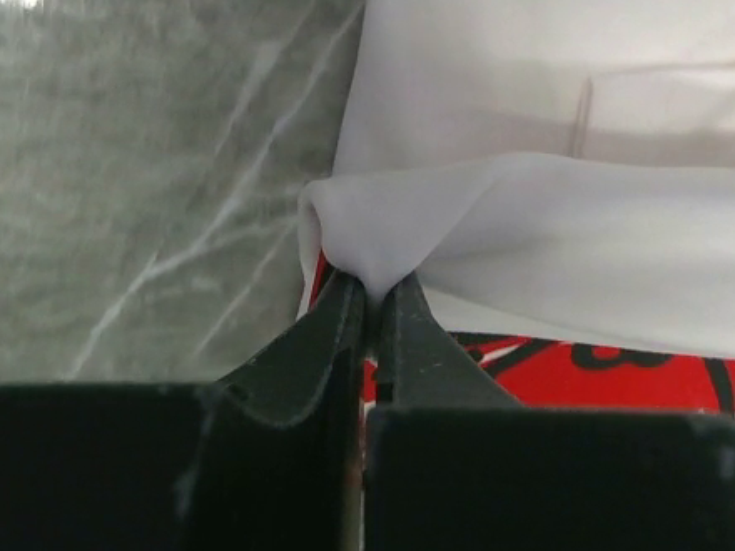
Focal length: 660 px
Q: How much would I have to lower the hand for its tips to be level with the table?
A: I'd estimate 4.7 cm.
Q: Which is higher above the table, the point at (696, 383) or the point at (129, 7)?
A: The point at (696, 383) is higher.
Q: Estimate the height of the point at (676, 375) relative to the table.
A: Its height is 4.0 cm.
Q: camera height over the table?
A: It's 15.5 cm up.
